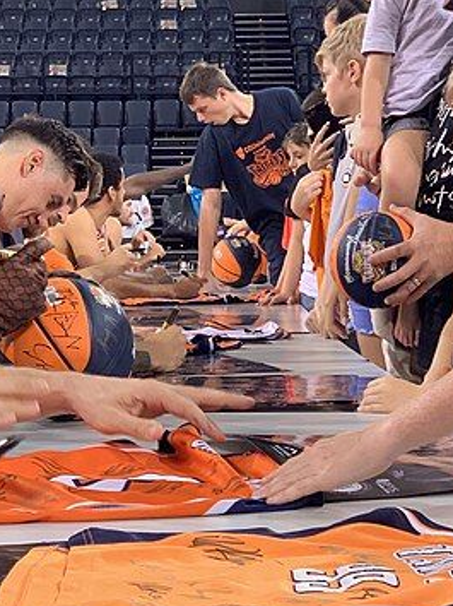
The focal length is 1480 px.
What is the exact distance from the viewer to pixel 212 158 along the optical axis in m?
6.13

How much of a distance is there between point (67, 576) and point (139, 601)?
105 mm

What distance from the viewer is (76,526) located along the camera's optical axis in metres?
1.59

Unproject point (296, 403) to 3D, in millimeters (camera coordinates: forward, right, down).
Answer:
(2450, 116, 166)

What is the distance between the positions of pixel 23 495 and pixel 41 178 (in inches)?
64.9

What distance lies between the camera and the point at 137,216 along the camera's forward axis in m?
9.35

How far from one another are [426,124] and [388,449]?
1465mm

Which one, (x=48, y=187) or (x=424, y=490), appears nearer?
(x=424, y=490)

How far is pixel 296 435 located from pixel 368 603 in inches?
35.7

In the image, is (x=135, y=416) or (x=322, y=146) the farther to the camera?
(x=322, y=146)

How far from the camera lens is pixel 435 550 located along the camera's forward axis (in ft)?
4.44

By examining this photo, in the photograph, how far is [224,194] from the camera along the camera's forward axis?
1014 cm

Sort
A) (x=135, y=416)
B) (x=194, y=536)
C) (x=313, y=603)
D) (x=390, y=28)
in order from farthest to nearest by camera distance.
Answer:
(x=390, y=28)
(x=135, y=416)
(x=194, y=536)
(x=313, y=603)

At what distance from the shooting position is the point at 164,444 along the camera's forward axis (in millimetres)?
1892

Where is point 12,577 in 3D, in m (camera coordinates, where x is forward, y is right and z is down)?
(1.27, -0.18, 0.24)

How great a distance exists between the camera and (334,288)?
3.64m

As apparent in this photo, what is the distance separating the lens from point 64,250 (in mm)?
5064

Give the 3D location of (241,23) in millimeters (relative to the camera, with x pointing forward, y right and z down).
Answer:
(17527, 181, -3283)

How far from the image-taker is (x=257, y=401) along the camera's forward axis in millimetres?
2492

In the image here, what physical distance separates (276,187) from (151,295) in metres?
1.24

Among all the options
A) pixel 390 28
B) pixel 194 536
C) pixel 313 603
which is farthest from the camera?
pixel 390 28

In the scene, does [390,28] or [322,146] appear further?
[322,146]

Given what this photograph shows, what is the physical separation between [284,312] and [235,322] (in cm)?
65
